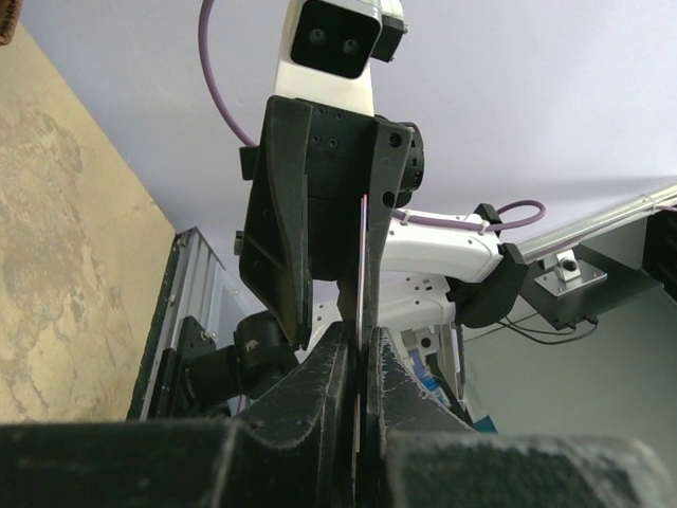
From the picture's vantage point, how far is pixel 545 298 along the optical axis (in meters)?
0.898

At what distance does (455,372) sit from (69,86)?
74.2 centimetres

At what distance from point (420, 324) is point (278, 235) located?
1.105 feet

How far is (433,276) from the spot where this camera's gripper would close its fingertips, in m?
0.401

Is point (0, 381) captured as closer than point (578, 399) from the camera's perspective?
Yes

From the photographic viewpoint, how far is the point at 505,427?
2.841 m

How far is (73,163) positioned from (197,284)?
0.246 m

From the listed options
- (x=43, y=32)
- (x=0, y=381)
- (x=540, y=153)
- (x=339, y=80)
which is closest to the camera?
(x=339, y=80)

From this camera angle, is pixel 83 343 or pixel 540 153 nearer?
pixel 83 343

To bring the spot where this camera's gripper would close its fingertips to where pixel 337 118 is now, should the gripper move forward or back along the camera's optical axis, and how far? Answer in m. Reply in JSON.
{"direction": "forward", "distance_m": 0.102}

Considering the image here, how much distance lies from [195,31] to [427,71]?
32.7cm

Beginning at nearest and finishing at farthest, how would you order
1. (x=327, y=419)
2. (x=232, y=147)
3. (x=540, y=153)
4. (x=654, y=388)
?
(x=327, y=419)
(x=232, y=147)
(x=540, y=153)
(x=654, y=388)

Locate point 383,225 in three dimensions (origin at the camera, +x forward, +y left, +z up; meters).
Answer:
(0.235, -0.024, 0.014)

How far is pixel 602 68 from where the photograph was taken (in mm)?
691

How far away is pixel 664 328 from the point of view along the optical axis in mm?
2922

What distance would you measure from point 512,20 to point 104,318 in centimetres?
65.2

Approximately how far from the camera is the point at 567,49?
2.189 feet

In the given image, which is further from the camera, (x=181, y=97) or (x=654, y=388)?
(x=654, y=388)

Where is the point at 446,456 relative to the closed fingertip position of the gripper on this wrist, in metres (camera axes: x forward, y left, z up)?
(-0.118, 0.001, 0.011)

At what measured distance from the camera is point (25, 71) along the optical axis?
1.718 feet

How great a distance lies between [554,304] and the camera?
0.877 metres

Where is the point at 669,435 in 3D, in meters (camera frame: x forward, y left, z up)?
(2.482, -1.954, -1.075)

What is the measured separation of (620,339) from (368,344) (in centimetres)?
352.2

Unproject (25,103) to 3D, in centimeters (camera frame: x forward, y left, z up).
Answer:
(50.2, 32.0, 15.5)

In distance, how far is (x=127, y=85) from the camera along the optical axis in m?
0.654

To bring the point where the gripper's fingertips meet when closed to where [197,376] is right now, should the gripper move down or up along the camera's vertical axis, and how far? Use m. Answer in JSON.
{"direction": "down", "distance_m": 0.121}

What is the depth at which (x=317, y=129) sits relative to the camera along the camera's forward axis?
251 mm
